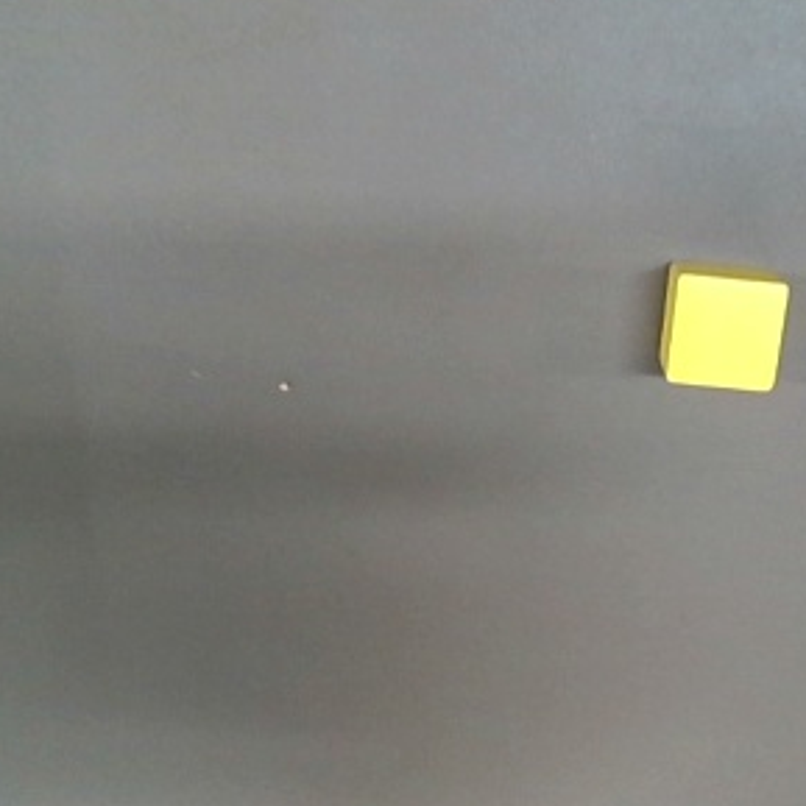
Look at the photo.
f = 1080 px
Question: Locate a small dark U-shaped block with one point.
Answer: no small dark U-shaped block in this image

